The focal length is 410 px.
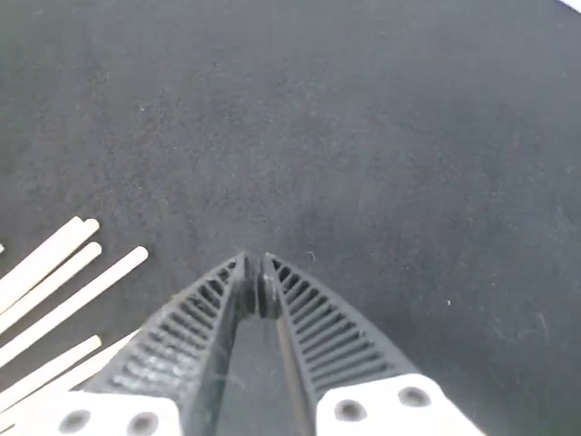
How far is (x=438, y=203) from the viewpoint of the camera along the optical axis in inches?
7.29

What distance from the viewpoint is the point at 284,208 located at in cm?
18.9

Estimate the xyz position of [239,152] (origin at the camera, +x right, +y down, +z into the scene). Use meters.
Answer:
(-0.022, -0.029, 0.200)

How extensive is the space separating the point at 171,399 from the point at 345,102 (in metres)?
0.166

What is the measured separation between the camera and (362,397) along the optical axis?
7.6 centimetres

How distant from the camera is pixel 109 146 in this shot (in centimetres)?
20.6

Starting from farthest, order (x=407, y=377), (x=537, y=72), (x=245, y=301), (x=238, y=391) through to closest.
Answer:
(x=537, y=72), (x=238, y=391), (x=245, y=301), (x=407, y=377)

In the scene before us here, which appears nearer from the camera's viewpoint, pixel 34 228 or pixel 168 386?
pixel 168 386

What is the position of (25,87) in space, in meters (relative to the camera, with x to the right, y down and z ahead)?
(-0.140, -0.068, 0.223)

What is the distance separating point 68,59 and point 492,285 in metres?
0.242

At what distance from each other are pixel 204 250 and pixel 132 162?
6.0 cm

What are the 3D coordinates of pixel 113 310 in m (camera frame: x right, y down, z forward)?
(-0.073, 0.041, 0.176)

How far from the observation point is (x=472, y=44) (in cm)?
21.3

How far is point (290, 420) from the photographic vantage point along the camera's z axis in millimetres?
159

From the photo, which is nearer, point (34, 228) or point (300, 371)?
point (300, 371)

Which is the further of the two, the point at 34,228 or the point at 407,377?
the point at 34,228

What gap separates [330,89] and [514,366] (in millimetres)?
148

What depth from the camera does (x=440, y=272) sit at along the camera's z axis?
174 millimetres

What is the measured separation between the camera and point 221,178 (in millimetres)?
196

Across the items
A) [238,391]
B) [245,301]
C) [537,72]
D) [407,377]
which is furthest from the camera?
[537,72]

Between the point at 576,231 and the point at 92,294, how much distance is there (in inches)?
8.26

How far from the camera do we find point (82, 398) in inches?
3.01

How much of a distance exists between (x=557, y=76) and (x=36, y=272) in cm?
26.1
